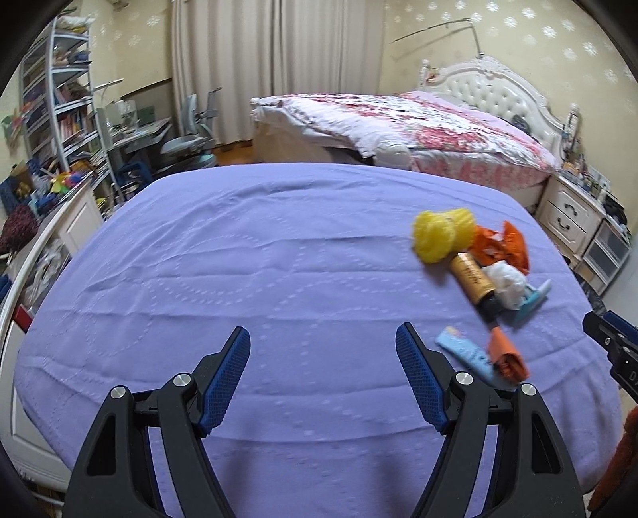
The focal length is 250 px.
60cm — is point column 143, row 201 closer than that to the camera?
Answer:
Yes.
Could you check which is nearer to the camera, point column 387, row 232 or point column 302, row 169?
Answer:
I'd say point column 387, row 232.
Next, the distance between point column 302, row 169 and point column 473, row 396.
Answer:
They're about 39.5cm apart.
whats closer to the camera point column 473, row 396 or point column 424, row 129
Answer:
Point column 473, row 396, by the look of it.
